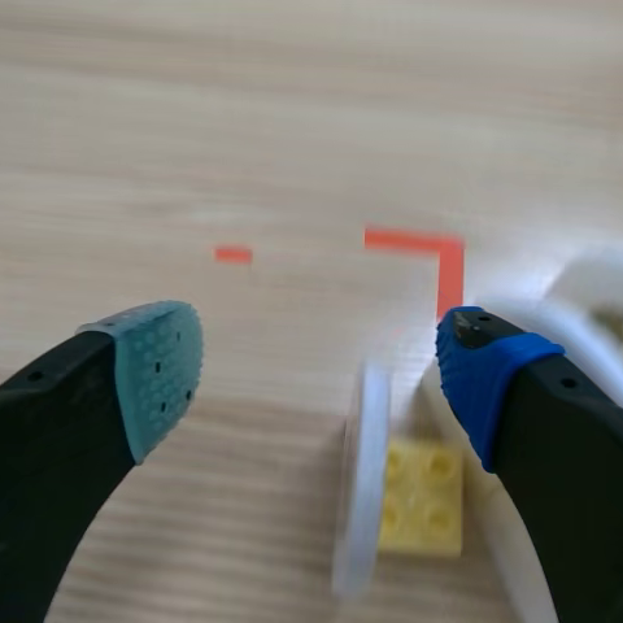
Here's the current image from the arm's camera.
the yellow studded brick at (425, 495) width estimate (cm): 2.6
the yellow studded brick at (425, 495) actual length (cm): 3.8
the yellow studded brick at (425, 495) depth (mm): 170
